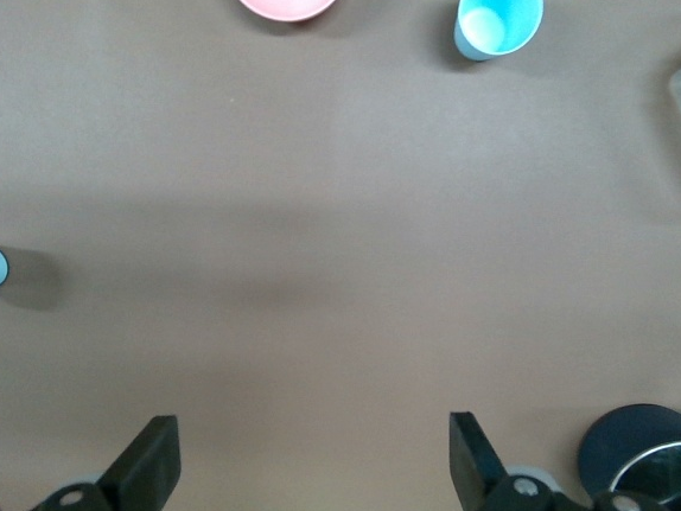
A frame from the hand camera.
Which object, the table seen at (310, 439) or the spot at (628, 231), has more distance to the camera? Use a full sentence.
Of the two, the table seen at (310, 439) and the spot at (628, 231), the farther is the table seen at (310, 439).
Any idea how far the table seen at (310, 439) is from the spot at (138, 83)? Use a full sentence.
The Euclidean distance from the table seen at (310, 439) to the spot at (138, 83) measures 0.494 m.
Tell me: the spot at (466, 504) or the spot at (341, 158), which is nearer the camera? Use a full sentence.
Comparing the spot at (466, 504) and the spot at (341, 158), the smaller distance from the camera belongs to the spot at (466, 504).
